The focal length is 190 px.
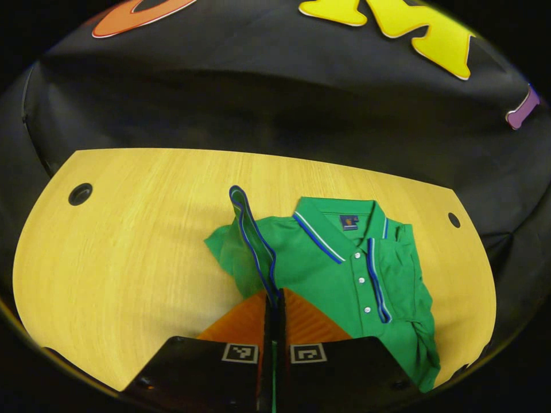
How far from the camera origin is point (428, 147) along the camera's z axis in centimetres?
28.0

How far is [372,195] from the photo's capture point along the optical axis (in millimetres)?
281

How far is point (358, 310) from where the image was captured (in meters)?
0.160

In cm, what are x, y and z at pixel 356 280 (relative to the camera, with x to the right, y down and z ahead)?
(9.3, 9.7, 18.2)

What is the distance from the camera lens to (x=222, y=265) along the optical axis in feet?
0.569

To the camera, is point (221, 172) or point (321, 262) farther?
point (221, 172)

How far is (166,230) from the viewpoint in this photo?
0.629 ft

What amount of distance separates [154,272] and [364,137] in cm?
38.6

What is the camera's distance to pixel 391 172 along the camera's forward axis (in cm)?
35.5

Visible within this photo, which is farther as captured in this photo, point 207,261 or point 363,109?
point 363,109

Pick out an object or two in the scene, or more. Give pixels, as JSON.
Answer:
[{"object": "sleeve", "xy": [250, 236]}, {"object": "wooden table", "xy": [112, 258]}]

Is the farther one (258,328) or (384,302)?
(384,302)

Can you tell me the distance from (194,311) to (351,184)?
302mm

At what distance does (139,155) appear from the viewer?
25.6 centimetres

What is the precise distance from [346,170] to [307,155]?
0.258 ft

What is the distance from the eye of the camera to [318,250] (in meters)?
0.202

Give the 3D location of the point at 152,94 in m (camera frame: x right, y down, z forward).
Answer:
(-0.188, -0.195, 0.181)

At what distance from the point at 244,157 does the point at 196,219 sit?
0.474 ft
